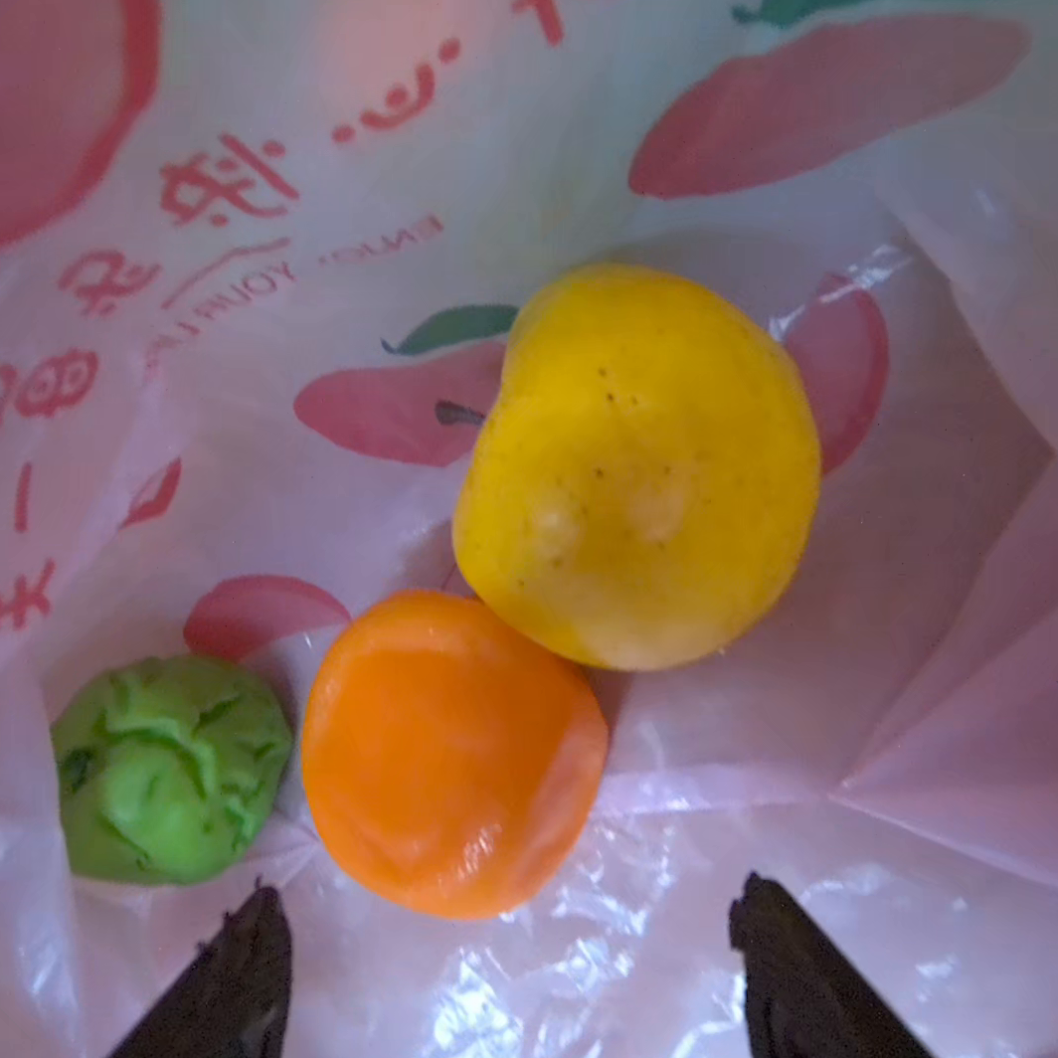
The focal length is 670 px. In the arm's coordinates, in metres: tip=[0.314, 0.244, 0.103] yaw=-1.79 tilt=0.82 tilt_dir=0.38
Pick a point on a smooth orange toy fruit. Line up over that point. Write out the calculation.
Smooth orange toy fruit: at (450, 730)
Going straight down, the gripper lands at: (701, 818)
Gap right in the picture ≈ -0.039 m
Gap up in the picture ≈ 0.021 m
Picture right, in the arm's axes = (cos(yaw), sin(yaw)) = (cos(-1.79), sin(-1.79)) = (-0.217, -0.976)
Picture up, in the arm's axes = (-sin(yaw), cos(yaw)) = (0.976, -0.217)
Move = gap right × picture right + gap up × picture up = -0.039 × (-0.217, -0.976) + 0.021 × (0.976, -0.217) = (0.029, 0.034) m
Goal = tip + move = (0.314, 0.244) + (0.029, 0.034) = (0.343, 0.278) m
Distance to move = √(0.029² + 0.034²) = 0.045 m
Lined up already (within 0.02 m)? 0.045 ≥ 0.02, so no
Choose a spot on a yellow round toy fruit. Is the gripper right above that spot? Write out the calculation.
Yellow round toy fruit: at (642, 476)
Going straight down, the gripper lands at: (701, 818)
Gap right in the picture ≈ 0.014 m (measured in the arm's xy plane; from this camera angle, the point appears left of the landing spot)
Gap up in the picture ≈ 0.062 m
Picture right, in the arm's axes = (cos(yaw), sin(yaw)) = (cos(-1.79), sin(-1.79)) = (-0.217, -0.976)
Picture up, in the arm's axes = (-sin(yaw), cos(yaw)) = (0.976, -0.217)
Move = gap right × picture right + gap up × picture up = 0.014 × (-0.217, -0.976) + 0.062 × (0.976, -0.217) = (0.057, -0.027) m
Goal = tip + move = (0.314, 0.244) + (0.057, -0.027) = (0.371, 0.217) m
Distance to move = √(0.057² + (-0.027)²) = 0.063 m
Lined up (within 0.02 m)? 0.063 ≥ 0.02, so no
